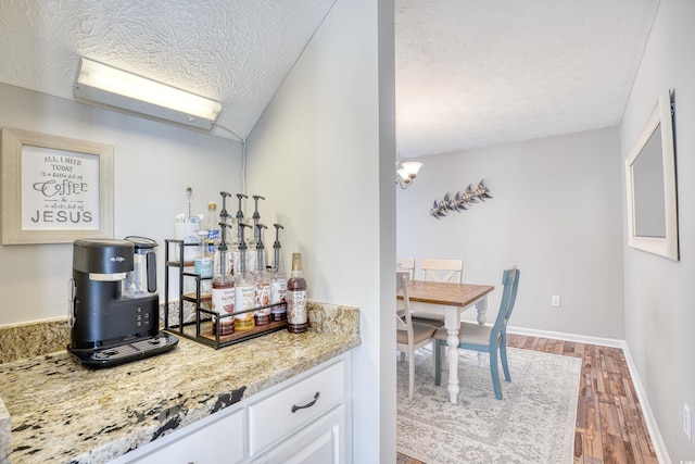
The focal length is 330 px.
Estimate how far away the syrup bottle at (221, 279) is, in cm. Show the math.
Edge pixels: (223, 222), (223, 335)
Real size ≈ 38.9 cm
Apparent size = 335 − 222 = 113 px
Depth = focal length × real size / apparent size = 330 × 38.9 / 113 = 113.6 cm
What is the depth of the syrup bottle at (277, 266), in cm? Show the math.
Edge pixels: (279, 223), (279, 321)
Real size ≈ 38.3 cm
Apparent size = 321 − 223 = 98 px
Depth = focal length × real size / apparent size = 330 × 38.3 / 98 = 129.0 cm
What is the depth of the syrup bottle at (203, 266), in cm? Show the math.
Edge pixels: (203, 230), (203, 294)
Real size ≈ 23.4 cm
Apparent size = 294 − 230 = 64 px
Depth = focal length × real size / apparent size = 330 × 23.4 / 64 = 120.7 cm
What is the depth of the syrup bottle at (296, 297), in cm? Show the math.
Edge pixels: (295, 252), (297, 332)
Real size ≈ 30.1 cm
Apparent size = √((297 − 295)² + (332 − 252)²) = 80 px
Depth = focal length × real size / apparent size = 330 × 30.1 / 80 = 124.2 cm
